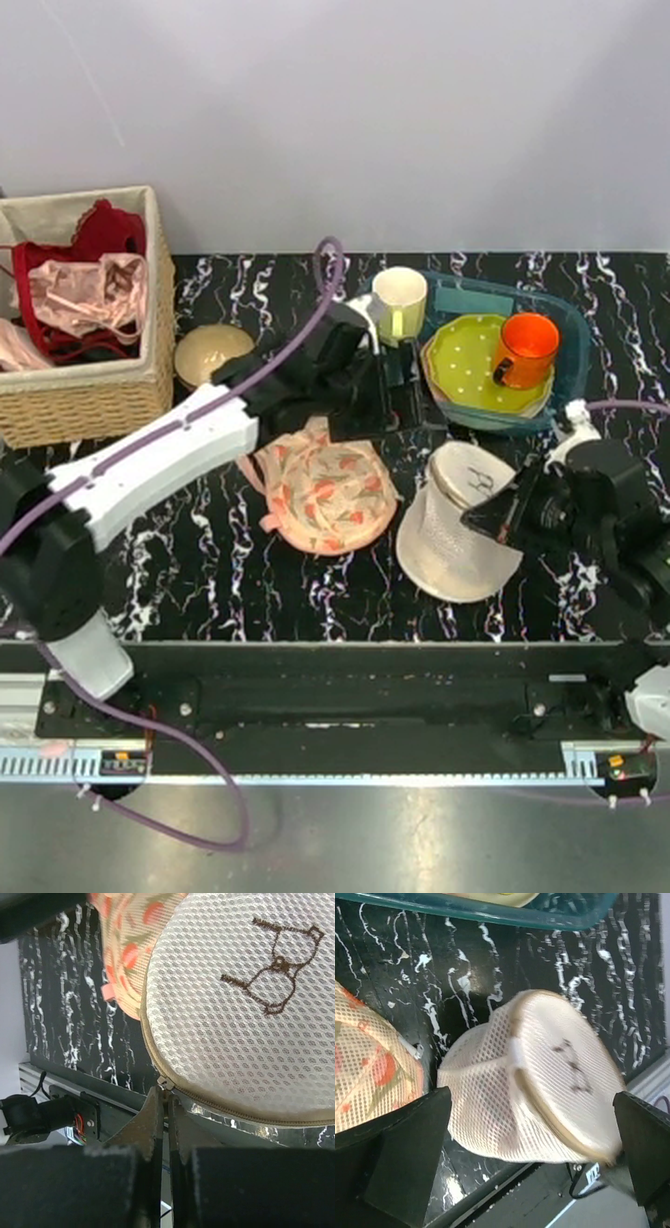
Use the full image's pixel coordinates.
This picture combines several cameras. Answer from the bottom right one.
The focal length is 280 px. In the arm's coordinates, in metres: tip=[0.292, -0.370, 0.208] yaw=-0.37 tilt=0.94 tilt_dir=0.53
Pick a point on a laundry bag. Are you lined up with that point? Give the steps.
Laundry bag: pixel (536, 1093)
Spot straight below the gripper: (418, 1051)
Offset right in the picture ≈ 0.036 m
Offset up in the picture ≈ -0.016 m
Picture right, in the arm's axes = (cos(yaw), sin(yaw)) = (cos(-0.37), sin(-0.37)) = (0.932, -0.362)
Picture up, in the arm's axes = (-sin(yaw), cos(yaw)) = (0.362, 0.932)
Move = offset right · picture right + offset up · picture up = 0.036 · (0.932, -0.362) + (-0.016) · (0.362, 0.932) = (0.028, -0.028) m
Goal = tip + move = (0.292, -0.370) + (0.028, -0.028) = (0.320, -0.398) m
Distance to move = √(0.028² + (-0.028)²) = 0.040 m
Lined up (within 0.02 m)? 0.040 ≥ 0.02, so no
